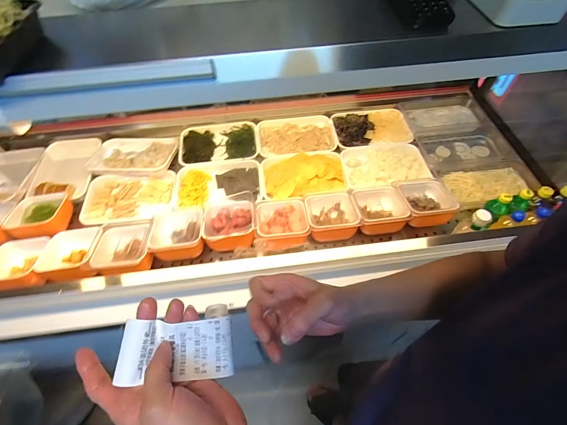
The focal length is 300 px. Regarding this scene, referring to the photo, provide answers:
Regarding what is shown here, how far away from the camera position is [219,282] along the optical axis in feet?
2.25

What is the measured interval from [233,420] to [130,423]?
0.264ft

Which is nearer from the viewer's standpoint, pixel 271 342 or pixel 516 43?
pixel 271 342

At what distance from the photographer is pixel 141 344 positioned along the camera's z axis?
10.83 inches

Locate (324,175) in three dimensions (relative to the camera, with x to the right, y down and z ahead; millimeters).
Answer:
(140, -127, 1044)

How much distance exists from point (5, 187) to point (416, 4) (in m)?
0.91

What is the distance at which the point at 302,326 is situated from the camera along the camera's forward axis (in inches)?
12.04

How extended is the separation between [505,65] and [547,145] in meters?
0.90

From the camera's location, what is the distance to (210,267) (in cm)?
73.3

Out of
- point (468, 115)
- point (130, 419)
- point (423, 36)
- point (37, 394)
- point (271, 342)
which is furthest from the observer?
point (468, 115)

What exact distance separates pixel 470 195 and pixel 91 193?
50.54 inches

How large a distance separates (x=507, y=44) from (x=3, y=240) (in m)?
1.31

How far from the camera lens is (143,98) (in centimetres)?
51.2

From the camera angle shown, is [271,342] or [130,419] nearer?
[130,419]

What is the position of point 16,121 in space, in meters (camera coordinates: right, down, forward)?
(-0.433, -0.148, 0.492)

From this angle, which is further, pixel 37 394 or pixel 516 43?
pixel 37 394

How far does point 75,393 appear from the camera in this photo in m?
1.24

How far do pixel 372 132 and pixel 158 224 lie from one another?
0.86m

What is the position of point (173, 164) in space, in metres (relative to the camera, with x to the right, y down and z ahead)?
(-0.405, -0.175, 1.116)

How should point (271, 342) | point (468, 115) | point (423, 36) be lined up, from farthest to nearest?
point (468, 115), point (423, 36), point (271, 342)

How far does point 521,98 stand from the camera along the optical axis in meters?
1.26

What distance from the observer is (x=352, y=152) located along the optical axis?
44.34 inches

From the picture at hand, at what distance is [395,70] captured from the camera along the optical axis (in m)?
0.50
